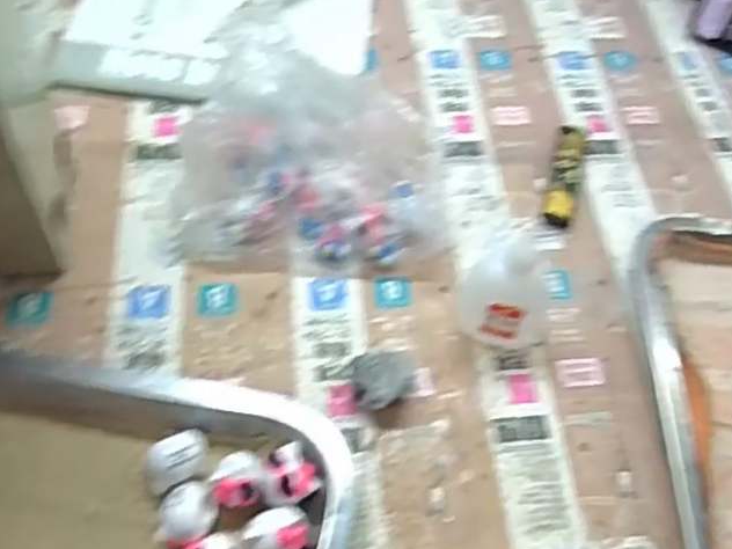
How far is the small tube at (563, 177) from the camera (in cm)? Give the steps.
Edge pixels: (574, 126), (553, 228)
True size: about 6.7 cm
Apparent size = sqrt((574 - 553)^2 + (228 - 126)^2) = 104 px
Focal length: about 780 px
Depth = focal length * true size / apparent size = 780 * 6.7 / 104 = 50.2 cm
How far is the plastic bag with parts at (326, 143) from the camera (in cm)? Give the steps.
Edge pixels: (172, 203), (445, 202)
True size: about 15.2 cm
Apparent size = sqrt((445 - 172)^2 + (203 - 202)^2) = 273 px
Depth = focal length * true size / apparent size = 780 * 15.2 / 273 = 43.4 cm
